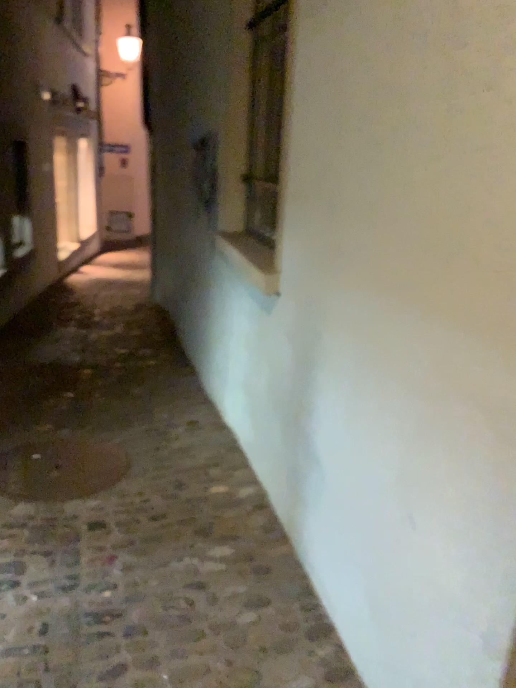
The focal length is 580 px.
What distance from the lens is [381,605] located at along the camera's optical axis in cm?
155

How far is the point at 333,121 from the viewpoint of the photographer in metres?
1.92

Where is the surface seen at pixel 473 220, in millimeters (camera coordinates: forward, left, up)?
(1101, -412, 221)

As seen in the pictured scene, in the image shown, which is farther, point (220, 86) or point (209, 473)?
point (220, 86)

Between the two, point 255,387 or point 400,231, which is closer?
point 400,231

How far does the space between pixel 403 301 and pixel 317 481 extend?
0.90 meters

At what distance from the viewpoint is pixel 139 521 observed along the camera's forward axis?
2.43m

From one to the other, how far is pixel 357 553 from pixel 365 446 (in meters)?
0.34

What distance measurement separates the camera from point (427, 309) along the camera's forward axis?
1.30 m

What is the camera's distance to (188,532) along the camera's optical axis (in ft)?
7.71

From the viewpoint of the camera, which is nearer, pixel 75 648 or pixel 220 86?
pixel 75 648

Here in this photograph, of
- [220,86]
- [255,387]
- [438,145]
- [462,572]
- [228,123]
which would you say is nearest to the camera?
[462,572]

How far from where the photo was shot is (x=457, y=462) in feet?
3.85

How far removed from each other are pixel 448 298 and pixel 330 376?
799 millimetres

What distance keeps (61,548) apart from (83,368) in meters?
2.25

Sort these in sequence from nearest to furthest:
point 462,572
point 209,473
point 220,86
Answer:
1. point 462,572
2. point 209,473
3. point 220,86

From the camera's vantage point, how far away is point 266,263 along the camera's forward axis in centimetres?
291

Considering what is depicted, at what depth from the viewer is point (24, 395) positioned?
3746mm

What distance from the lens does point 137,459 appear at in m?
2.99

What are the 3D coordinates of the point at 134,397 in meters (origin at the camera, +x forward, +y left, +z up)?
(3.85, 0.82, -0.41)

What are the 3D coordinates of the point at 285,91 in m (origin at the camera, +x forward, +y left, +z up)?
(2.79, -0.13, 1.18)

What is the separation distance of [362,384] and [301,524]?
2.78 feet

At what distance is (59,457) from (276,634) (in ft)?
5.31
